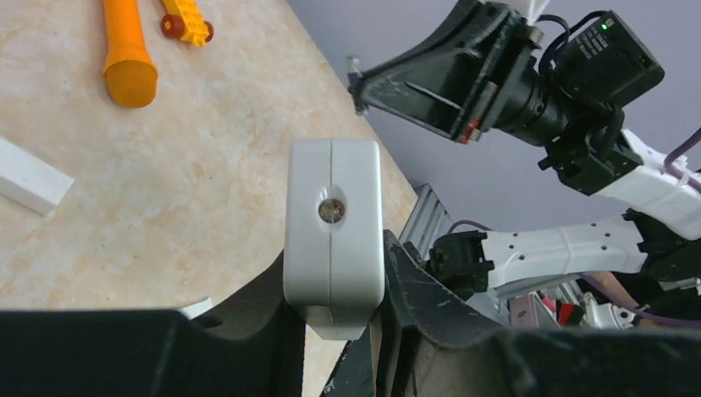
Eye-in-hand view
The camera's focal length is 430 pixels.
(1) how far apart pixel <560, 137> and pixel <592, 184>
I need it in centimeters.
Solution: About 5.6 cm apart.
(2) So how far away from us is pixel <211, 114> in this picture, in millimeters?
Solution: Roughly 520 mm from the viewpoint.
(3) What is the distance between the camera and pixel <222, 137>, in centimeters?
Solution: It's about 51.9 cm away.
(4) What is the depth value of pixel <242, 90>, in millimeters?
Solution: The camera is 584 mm from pixel <242, 90>.
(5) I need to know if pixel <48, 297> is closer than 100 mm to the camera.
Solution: no
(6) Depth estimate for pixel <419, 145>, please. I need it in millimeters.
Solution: Pixel <419, 145> sits about 897 mm away.
